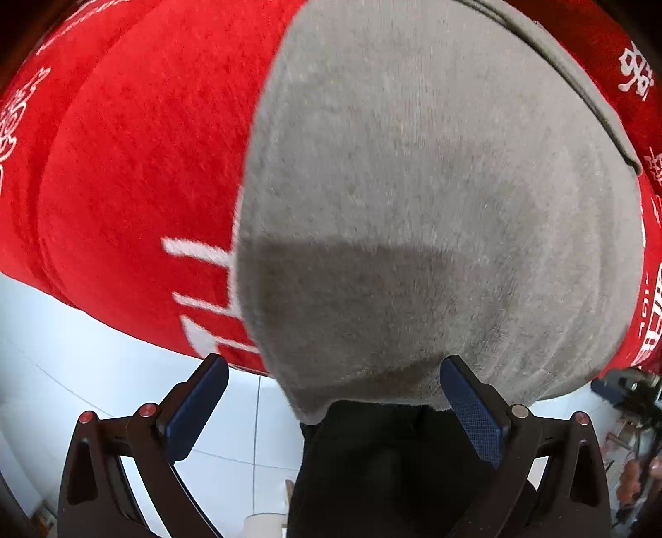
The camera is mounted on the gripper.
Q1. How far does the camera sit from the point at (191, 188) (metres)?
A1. About 0.09m.

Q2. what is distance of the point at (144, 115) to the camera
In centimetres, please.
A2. About 8cm.

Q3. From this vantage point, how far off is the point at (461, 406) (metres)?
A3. About 0.09m.

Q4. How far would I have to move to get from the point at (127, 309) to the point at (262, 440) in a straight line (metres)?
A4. About 0.49m.

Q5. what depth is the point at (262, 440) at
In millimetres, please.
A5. About 489mm.

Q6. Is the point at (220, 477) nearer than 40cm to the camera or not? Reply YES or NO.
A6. NO.

